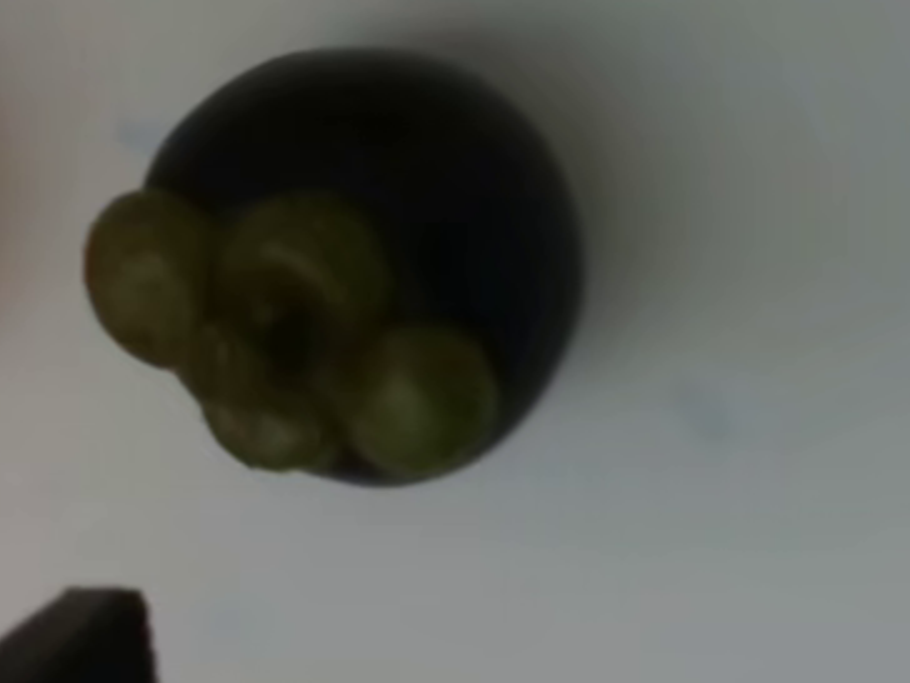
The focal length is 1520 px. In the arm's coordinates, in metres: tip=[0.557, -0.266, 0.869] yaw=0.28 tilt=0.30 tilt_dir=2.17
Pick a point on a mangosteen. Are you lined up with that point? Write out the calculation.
Mangosteen: at (378, 248)
Where the gripper would land: (711, 350)
Error right in the image ≈ -0.042 m
Error up in the image ≈ 0.023 m
Image right, in the arm's axes = (cos(yaw), sin(yaw)) = (cos(0.28), sin(0.28)) = (0.961, 0.276)
Image up, in the arm's axes = (-sin(yaw), cos(yaw)) = (-0.276, 0.961)
Move = error right × image right + error up × image up = -0.042 × (0.961, 0.276) + 0.023 × (-0.276, 0.961) = (-0.047, 0.011) m
New position = tip + move = (0.557, -0.266) + (-0.047, 0.011) = (0.510, -0.255) m
Distance to move = √((-0.047)² + 0.011²) = 0.048 m
Lined up (within 0.02 m)? 0.048 ≥ 0.02, so no
